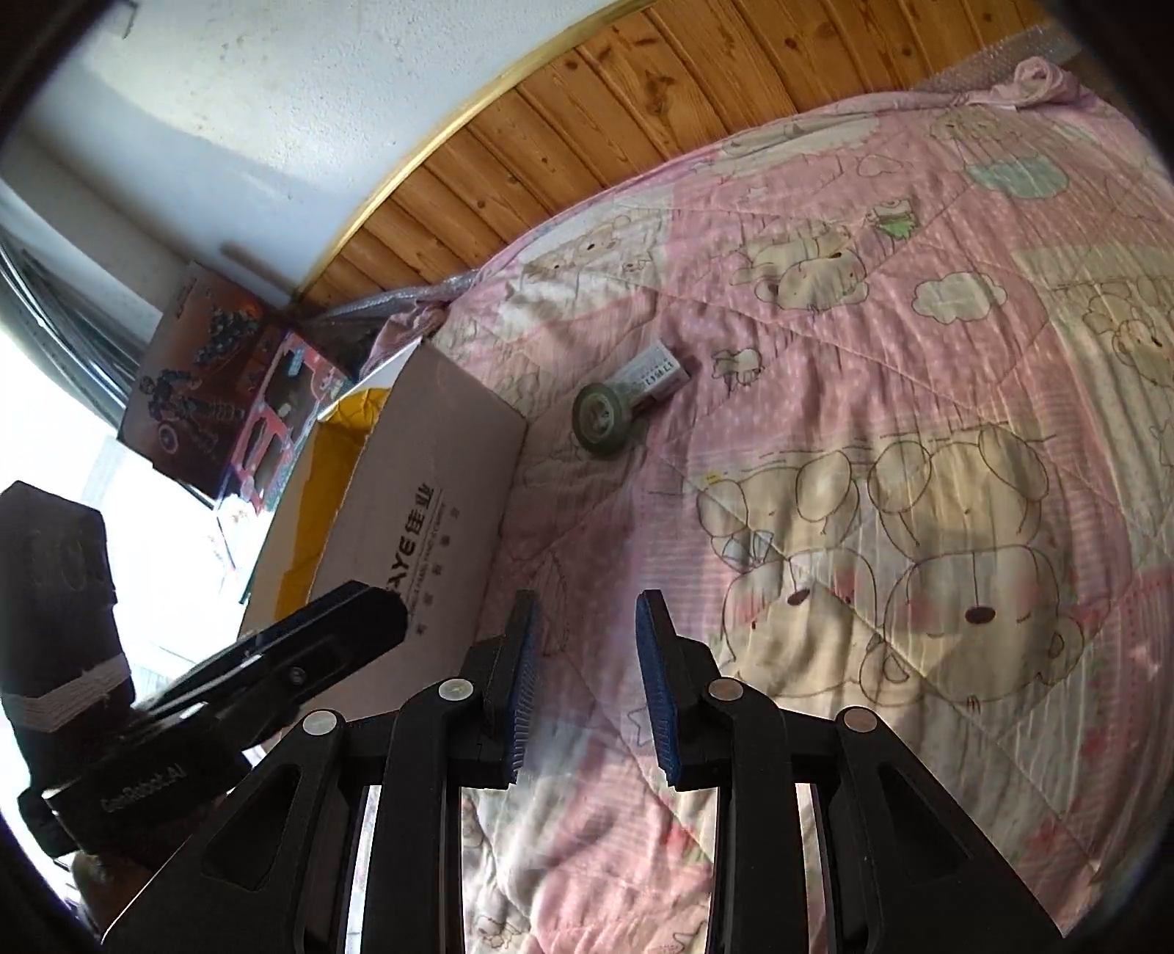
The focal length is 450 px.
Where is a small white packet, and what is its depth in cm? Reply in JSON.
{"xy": [655, 375], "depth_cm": 29.4}
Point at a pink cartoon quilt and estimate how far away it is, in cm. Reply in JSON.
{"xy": [881, 368], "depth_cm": 20.4}
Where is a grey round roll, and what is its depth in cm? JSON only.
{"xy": [607, 420], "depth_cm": 30.2}
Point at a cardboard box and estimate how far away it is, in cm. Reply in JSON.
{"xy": [412, 514], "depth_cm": 27.9}
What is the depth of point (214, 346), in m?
0.70
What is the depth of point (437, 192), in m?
0.54
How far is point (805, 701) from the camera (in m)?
0.16
